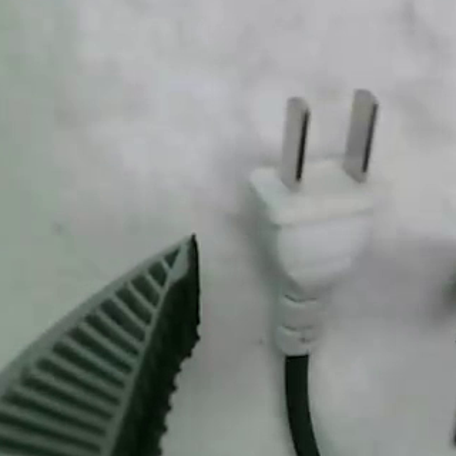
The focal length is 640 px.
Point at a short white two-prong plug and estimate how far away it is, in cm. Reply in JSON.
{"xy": [317, 204], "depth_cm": 12.3}
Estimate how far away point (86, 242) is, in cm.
14.7
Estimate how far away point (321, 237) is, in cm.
12.4
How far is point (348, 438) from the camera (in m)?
0.145
